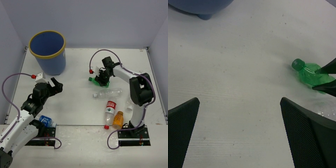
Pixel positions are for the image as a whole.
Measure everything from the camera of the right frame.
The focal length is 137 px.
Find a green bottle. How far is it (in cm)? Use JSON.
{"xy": [308, 74], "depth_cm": 37.8}
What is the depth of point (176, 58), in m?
0.261
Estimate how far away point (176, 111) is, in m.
0.102
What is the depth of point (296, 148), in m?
0.103
